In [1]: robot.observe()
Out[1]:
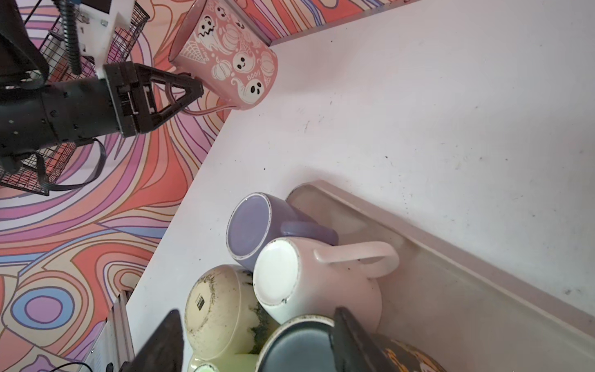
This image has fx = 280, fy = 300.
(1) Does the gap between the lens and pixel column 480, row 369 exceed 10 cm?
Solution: Yep
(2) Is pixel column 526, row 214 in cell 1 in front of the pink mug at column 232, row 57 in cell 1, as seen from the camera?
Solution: Yep
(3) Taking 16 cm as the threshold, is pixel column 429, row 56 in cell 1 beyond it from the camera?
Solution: Yep
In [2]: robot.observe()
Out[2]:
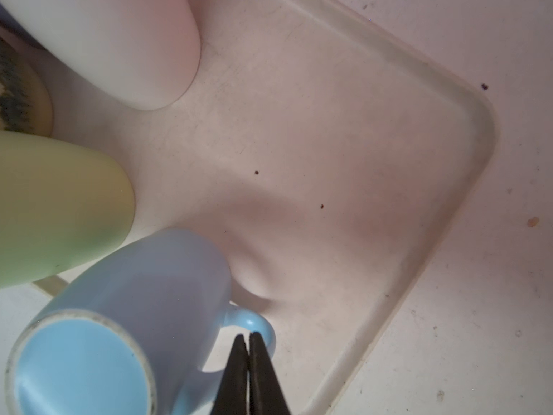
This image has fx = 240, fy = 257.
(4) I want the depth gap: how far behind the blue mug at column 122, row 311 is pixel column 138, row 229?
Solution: About 9.2 cm
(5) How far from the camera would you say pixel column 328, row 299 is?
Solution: About 18.5 cm
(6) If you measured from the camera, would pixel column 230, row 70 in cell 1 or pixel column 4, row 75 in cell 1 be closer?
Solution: Pixel column 4, row 75 in cell 1
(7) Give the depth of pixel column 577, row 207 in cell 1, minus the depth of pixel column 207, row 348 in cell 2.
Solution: 11.7 cm
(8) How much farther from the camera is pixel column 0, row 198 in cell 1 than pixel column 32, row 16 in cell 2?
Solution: 38.8 cm
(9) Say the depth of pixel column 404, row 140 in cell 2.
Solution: About 18.2 cm
